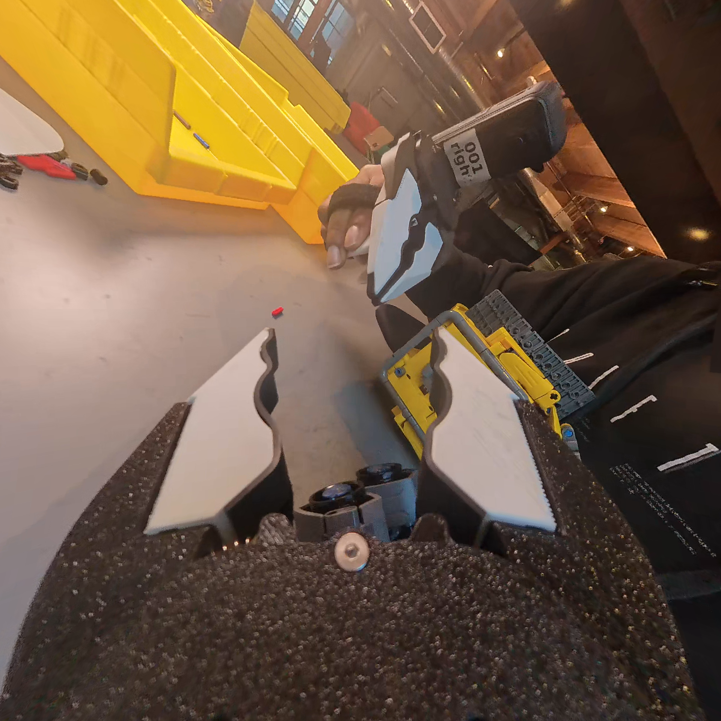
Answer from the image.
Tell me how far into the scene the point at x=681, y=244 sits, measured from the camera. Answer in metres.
3.785 metres
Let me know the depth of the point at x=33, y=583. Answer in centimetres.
9.8 centimetres
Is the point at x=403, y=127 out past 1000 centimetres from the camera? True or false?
false
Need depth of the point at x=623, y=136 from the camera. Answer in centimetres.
318.2 centimetres
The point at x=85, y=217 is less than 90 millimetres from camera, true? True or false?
false
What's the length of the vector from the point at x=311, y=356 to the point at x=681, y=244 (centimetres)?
555.1 centimetres
